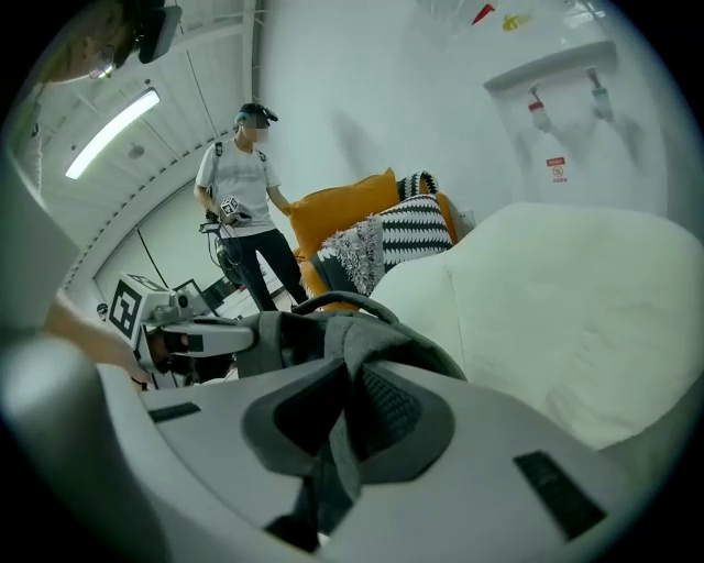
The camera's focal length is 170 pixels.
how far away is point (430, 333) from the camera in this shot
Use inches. 10.9 inches
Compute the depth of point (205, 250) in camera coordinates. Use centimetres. 210.1 centimetres
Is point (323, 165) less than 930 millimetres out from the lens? no
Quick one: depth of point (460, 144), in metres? 0.457 metres
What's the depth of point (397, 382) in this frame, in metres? 0.075 metres
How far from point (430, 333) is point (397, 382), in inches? 9.4 inches
